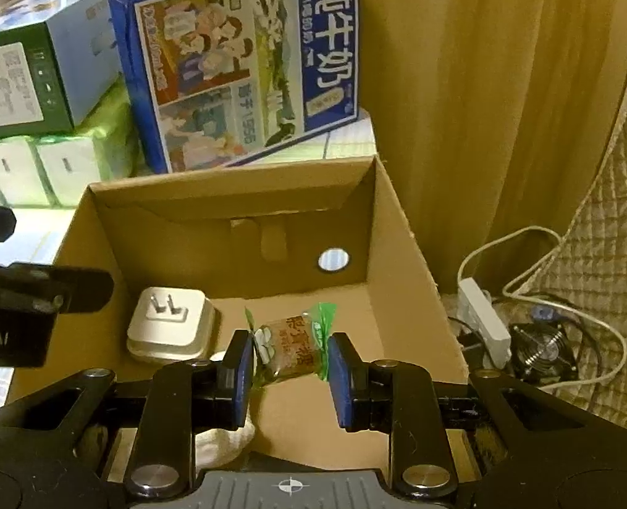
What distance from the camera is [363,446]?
29.9cm

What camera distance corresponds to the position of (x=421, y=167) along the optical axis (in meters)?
0.73

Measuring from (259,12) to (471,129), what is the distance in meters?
0.40

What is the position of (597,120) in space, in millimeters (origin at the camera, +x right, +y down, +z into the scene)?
(497, -226, 670)

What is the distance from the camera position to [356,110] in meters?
0.61

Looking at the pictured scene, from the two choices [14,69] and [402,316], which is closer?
[402,316]

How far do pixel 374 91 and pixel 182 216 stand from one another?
0.42m

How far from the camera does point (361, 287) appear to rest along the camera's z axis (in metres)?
0.40

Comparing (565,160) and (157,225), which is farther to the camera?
(565,160)

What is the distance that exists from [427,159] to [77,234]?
0.57 metres

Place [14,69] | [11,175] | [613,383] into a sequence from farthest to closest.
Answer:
[613,383]
[11,175]
[14,69]

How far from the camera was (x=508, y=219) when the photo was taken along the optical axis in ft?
2.67

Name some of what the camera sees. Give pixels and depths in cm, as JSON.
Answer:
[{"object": "small snack", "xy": [291, 349], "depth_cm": 14.5}, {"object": "power strip", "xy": [483, 314], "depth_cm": 68.5}]

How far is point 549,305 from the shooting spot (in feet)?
2.35

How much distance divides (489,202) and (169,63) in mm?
597

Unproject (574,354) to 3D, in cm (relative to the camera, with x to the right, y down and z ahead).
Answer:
(43.3, 16.9, 67.0)

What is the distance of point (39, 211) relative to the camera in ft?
1.59

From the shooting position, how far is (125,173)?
0.50 m
